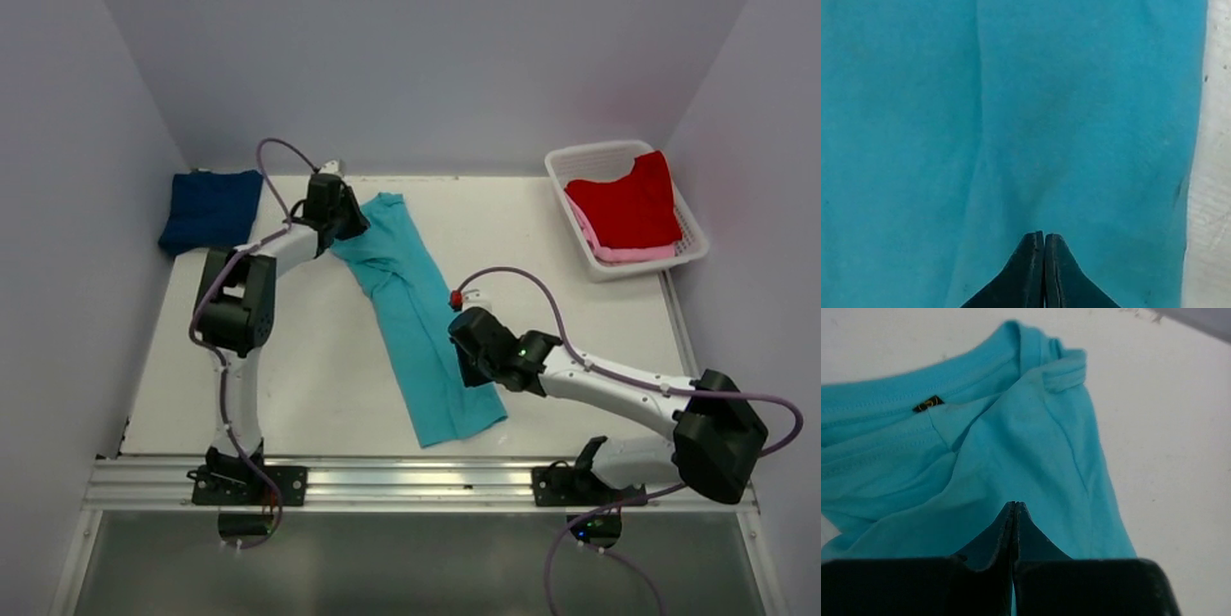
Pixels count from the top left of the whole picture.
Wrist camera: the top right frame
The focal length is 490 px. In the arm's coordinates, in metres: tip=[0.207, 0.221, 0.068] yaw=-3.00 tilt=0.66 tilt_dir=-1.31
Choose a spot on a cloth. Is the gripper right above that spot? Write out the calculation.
Cloth: pixel (979, 69)
Where the gripper would land: (1057, 202)
Offset right in the image ≈ -0.031 m
Offset up in the image ≈ 0.053 m
Image right, in the arm's axes = (cos(yaw), sin(yaw)) = (cos(-3.00), sin(-3.00)) = (-0.990, -0.141)
Image up, in the arm's axes = (-sin(yaw), cos(yaw)) = (0.141, -0.990)
Move = offset right × image right + offset up × image up = -0.031 × (-0.990, -0.141) + 0.053 × (0.141, -0.990) = (0.038, -0.048) m
Target = tip + move = (0.207, 0.221) + (0.038, -0.048) = (0.245, 0.173) m
Length of the move = √(0.038² + (-0.048)²) = 0.061 m
Lined up (within 0.02 m)? 0.061 ≥ 0.02, so no
